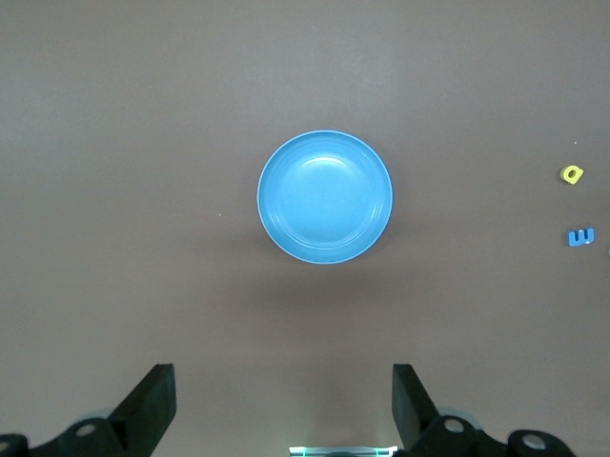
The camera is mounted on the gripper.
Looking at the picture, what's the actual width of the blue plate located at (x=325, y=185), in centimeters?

Just about 19.8 cm.

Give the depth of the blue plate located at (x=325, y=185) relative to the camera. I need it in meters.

0.554 m or so.

